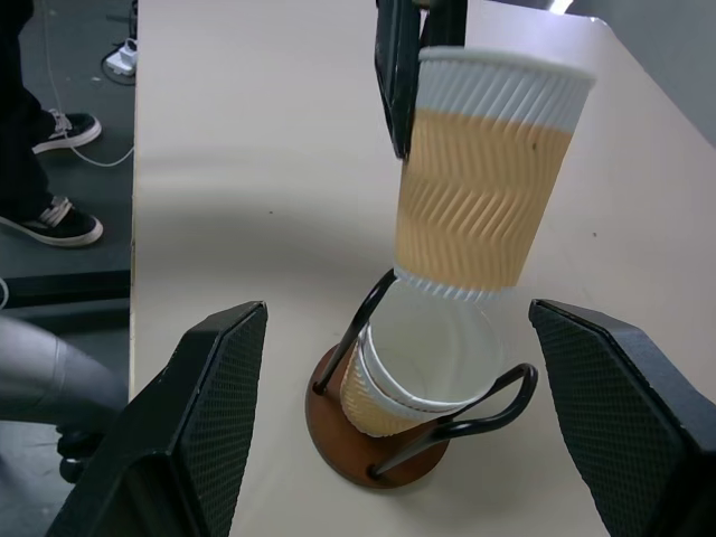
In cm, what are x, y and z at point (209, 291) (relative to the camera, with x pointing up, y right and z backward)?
(-1.6, -10.6, -33.2)

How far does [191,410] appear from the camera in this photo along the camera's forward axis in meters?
0.063

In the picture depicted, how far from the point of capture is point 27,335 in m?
0.468

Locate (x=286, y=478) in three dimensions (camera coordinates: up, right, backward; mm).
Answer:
(-131, -40, -277)

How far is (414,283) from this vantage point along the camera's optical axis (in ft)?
0.554

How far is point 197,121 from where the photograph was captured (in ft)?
1.390

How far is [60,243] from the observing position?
43.50 inches

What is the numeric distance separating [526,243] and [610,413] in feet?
0.306

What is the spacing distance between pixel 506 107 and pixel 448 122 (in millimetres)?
18

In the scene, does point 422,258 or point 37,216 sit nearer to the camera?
point 422,258

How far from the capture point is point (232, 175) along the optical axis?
1.306 ft

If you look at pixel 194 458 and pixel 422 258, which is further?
pixel 422 258

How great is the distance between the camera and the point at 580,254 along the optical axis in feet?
1.487

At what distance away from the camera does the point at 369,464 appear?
0.934 ft

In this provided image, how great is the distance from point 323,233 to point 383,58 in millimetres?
232

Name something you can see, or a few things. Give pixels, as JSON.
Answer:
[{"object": "stacked cups", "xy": [420, 375]}]

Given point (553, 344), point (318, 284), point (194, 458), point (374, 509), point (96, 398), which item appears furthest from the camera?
point (96, 398)

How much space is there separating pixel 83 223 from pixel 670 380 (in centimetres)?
129.1
